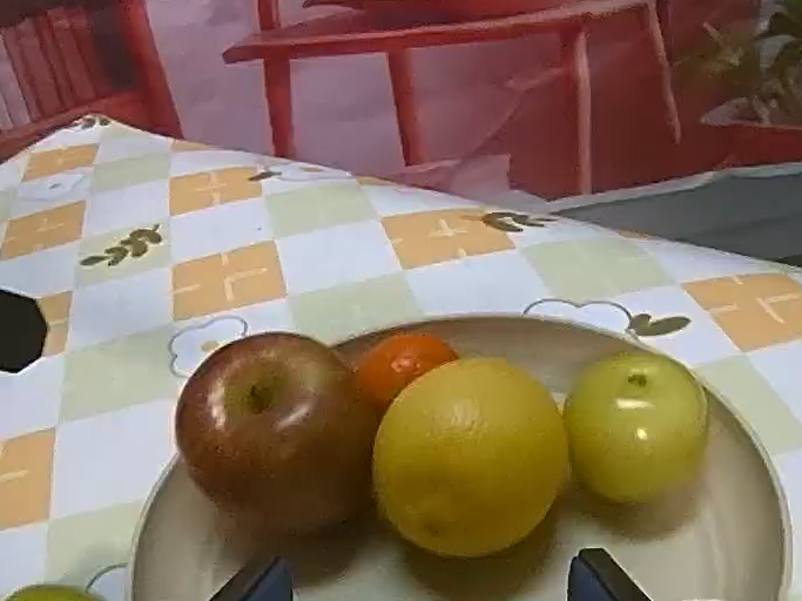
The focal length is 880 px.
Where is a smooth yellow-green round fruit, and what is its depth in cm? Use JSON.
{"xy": [637, 424], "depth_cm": 25.5}
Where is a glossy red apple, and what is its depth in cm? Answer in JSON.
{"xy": [271, 430], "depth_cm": 25.4}
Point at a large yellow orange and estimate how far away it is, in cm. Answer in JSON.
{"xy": [471, 456], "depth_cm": 23.7}
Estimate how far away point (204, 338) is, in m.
0.386
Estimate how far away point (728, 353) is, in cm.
33.4
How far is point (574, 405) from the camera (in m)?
0.268
